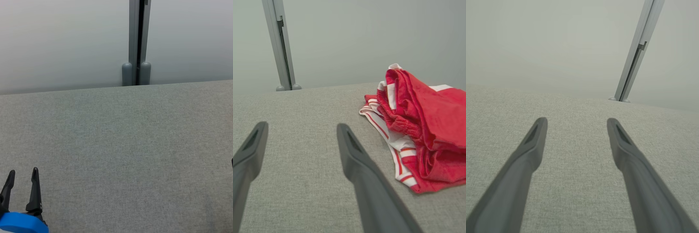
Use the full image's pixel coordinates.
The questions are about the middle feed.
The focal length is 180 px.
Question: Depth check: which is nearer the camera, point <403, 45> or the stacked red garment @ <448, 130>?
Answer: the stacked red garment @ <448, 130>

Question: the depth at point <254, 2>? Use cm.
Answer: 52 centimeters

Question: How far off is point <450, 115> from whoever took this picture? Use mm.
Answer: 252 millimeters

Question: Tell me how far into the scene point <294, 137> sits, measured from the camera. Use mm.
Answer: 273 millimeters

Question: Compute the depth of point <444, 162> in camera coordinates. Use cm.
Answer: 23 centimeters

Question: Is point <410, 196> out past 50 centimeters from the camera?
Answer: no

